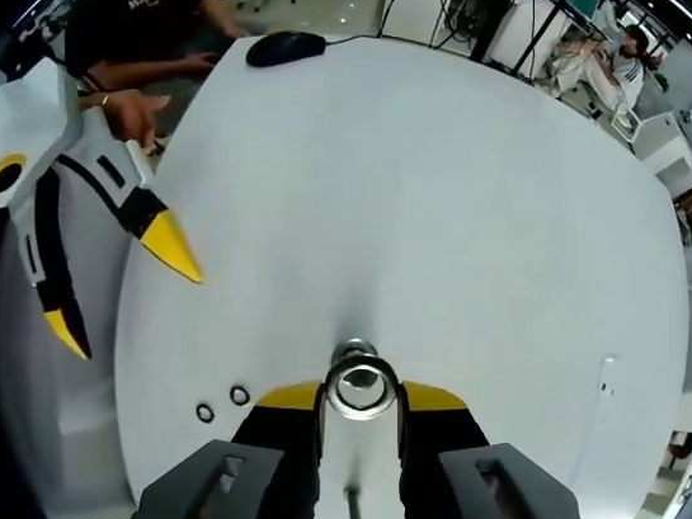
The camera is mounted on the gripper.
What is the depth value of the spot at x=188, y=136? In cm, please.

~24.9 cm

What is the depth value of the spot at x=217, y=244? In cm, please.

~22.0 cm

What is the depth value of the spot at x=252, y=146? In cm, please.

~24.5 cm

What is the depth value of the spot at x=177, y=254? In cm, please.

~13.8 cm

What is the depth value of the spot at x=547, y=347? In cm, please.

~20.8 cm

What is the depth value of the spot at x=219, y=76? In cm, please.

~27.6 cm

